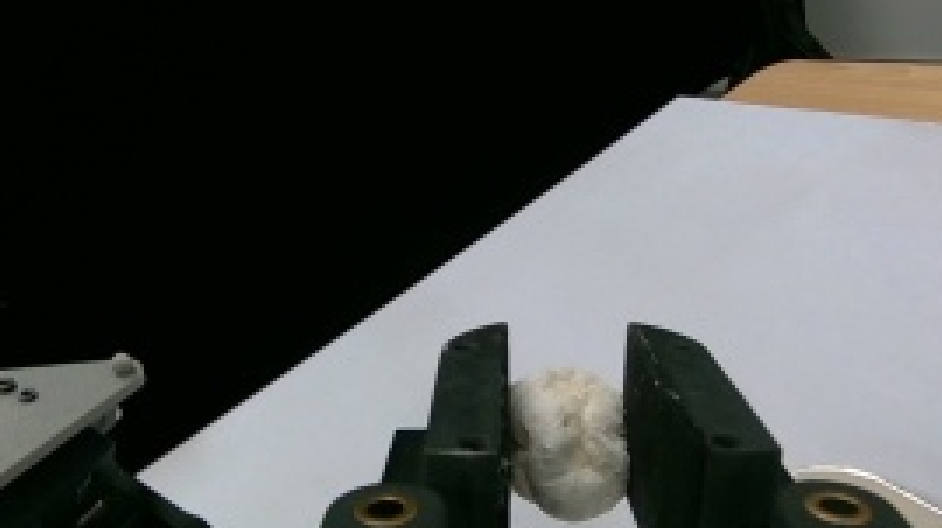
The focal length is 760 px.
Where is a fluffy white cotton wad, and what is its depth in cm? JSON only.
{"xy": [569, 477], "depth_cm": 9.3}
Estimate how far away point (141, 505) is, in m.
0.199
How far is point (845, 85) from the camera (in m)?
0.521
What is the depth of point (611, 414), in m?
0.095
